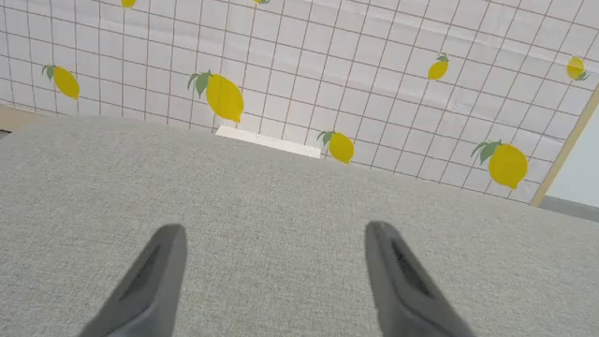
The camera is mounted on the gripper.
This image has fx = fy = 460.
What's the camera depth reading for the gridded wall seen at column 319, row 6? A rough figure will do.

Its depth is about 784 millimetres.

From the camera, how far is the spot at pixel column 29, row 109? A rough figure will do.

I'd say 895 millimetres.

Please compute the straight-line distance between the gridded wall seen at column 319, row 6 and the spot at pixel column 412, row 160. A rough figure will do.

Roughly 327 millimetres in a straight line.

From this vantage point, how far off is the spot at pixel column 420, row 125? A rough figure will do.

It's 863 millimetres away.

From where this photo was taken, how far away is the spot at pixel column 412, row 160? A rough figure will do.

Depth: 895 millimetres.

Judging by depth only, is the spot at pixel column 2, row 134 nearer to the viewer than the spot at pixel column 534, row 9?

nope

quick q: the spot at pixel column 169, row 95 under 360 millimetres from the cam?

nope

